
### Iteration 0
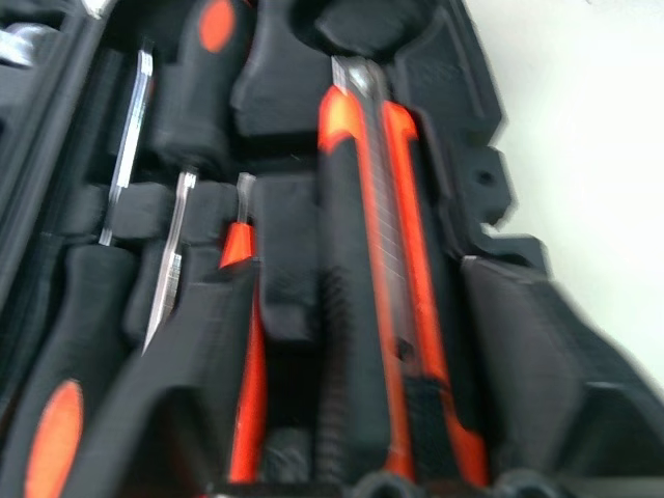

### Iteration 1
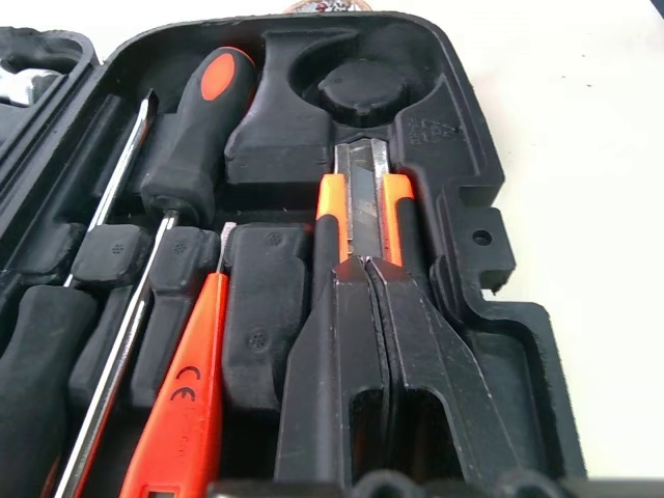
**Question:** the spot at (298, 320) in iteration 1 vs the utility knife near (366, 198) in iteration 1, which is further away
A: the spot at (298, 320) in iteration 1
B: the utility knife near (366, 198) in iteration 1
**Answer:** B: the utility knife near (366, 198) in iteration 1

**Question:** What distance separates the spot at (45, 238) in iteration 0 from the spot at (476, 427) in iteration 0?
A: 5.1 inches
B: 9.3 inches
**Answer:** A: 5.1 inches

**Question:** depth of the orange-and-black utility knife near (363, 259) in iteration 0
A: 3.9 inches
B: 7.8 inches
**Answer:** A: 3.9 inches

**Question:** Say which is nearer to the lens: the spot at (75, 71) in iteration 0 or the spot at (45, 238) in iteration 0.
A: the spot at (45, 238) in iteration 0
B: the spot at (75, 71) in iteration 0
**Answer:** A: the spot at (45, 238) in iteration 0

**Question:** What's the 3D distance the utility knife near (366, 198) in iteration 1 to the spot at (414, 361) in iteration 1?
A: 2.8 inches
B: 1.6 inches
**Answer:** A: 2.8 inches

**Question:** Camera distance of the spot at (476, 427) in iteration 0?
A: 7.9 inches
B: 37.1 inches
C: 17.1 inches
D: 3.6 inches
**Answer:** D: 3.6 inches

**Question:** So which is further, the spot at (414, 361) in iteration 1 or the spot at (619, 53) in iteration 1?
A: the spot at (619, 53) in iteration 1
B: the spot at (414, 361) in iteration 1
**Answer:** A: the spot at (619, 53) in iteration 1

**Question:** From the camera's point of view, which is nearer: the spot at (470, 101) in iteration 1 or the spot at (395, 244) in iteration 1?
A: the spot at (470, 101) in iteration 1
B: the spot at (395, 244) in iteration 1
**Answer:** B: the spot at (395, 244) in iteration 1

